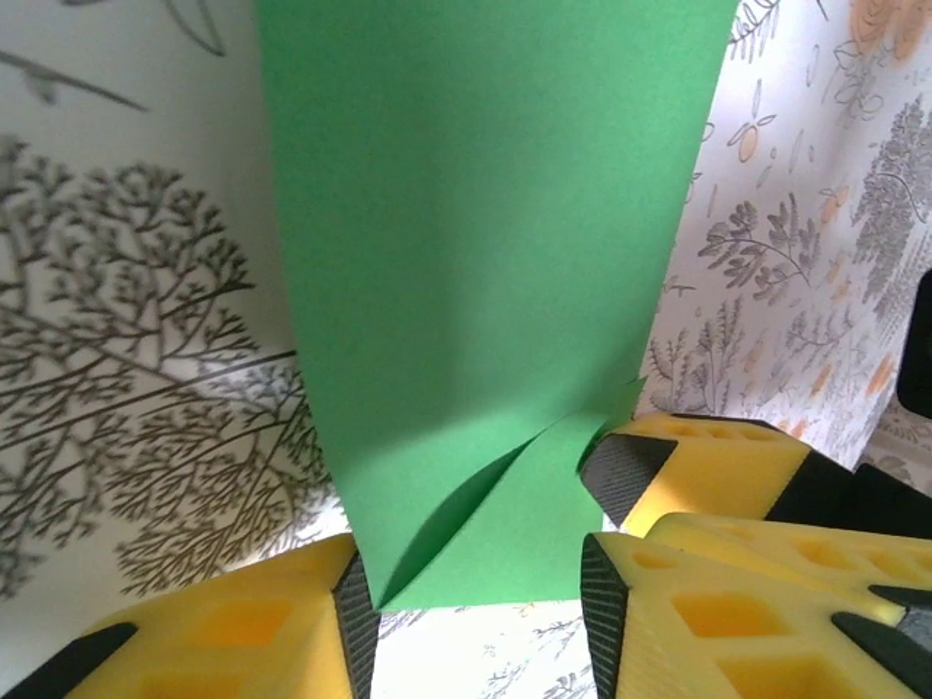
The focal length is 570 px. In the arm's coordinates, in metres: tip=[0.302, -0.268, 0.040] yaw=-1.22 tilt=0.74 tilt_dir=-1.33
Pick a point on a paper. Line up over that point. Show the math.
Paper: at (481, 277)
Spot straight below the gripper: (414, 499)
Offset right in the picture ≈ 0.016 m
Offset up in the picture ≈ 0.040 m
Picture right, in the arm's axes = (cos(yaw), sin(yaw)) = (cos(-1.22), sin(-1.22)) = (0.344, -0.939)
Picture up, in the arm's axes = (-sin(yaw), cos(yaw)) = (0.939, 0.344)
Move = offset right × picture right + offset up × picture up = 0.016 × (0.344, -0.939) + 0.040 × (0.939, 0.344) = (0.043, -0.001) m
Goal = tip + move = (0.302, -0.268) + (0.043, -0.001) = (0.345, -0.269) m
Length of the move = √(0.043² + (-0.001)²) = 0.043 m
Lined up already (within 0.02 m)? 0.043 ≥ 0.02, so no
